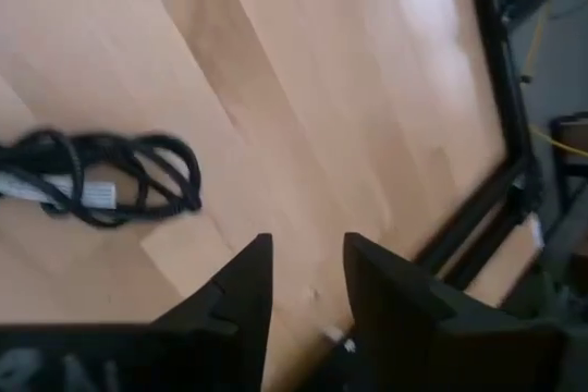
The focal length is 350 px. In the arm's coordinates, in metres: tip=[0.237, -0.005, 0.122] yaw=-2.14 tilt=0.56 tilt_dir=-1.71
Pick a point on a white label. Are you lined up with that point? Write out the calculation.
White label: pixel (1, 181)
Where the gripper would land: (204, 207)
Gap right in the picture ≈ -0.090 m
Gap up in the picture ≈ 0.017 m
Picture right, in the arm's axes = (cos(yaw), sin(yaw)) = (cos(-2.14), sin(-2.14)) = (-0.539, -0.842)
Picture up, in the arm's axes = (-sin(yaw), cos(yaw)) = (0.842, -0.539)
Move = gap right × picture right + gap up × picture up = -0.090 × (-0.539, -0.842) + 0.017 × (0.842, -0.539) = (0.063, 0.067) m
Goal = tip + move = (0.237, -0.005) + (0.063, 0.067) = (0.300, 0.062) m
Distance to move = √(0.063² + 0.067²) = 0.092 m
Lined up (within 0.02 m)? 0.092 ≥ 0.02, so no
